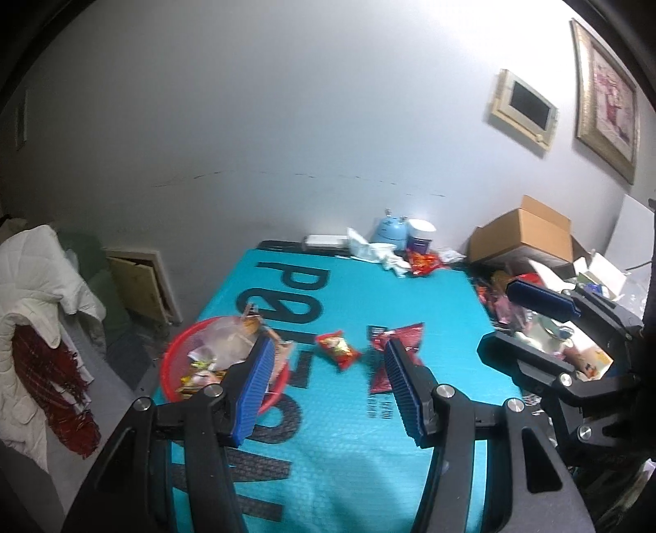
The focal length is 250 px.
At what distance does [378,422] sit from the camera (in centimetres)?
30.0

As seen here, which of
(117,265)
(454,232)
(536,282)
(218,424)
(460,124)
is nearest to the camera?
(218,424)

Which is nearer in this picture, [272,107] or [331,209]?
[272,107]

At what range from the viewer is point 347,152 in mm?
574

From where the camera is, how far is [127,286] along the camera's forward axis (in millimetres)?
862

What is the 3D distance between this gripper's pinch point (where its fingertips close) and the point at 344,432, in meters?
0.231

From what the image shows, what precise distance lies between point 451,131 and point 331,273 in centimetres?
48.1

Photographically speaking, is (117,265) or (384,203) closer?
(384,203)

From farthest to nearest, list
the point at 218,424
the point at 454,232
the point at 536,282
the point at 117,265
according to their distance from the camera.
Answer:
the point at 117,265 → the point at 454,232 → the point at 536,282 → the point at 218,424

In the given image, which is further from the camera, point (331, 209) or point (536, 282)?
point (331, 209)

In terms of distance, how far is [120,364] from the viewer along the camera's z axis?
0.824 m

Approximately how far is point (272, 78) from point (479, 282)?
0.749 m

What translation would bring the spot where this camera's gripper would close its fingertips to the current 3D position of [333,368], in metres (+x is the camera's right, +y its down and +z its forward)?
(0.011, 0.105, 0.243)

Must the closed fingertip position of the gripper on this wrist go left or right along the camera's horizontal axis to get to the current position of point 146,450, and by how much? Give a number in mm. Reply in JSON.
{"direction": "left", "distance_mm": 50}

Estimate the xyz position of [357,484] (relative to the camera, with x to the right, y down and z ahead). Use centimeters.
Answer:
(3.7, 24.7, 22.6)

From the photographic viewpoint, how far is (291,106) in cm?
51.4

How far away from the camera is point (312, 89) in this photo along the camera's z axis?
486 millimetres

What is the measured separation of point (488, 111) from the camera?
450mm

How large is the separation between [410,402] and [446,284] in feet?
1.829

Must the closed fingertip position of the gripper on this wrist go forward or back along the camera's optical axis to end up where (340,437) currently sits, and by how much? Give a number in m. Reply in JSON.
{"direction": "forward", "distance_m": 0.151}

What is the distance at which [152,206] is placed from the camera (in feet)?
2.263

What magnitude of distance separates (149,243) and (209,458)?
989mm

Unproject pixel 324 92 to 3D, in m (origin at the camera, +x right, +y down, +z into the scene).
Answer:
(-0.006, -0.449, 0.488)

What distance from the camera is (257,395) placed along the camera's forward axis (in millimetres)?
88

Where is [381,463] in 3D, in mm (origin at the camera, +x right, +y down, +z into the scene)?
(68, 234, 249)

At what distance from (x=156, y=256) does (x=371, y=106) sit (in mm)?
876

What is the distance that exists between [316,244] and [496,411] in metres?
0.611
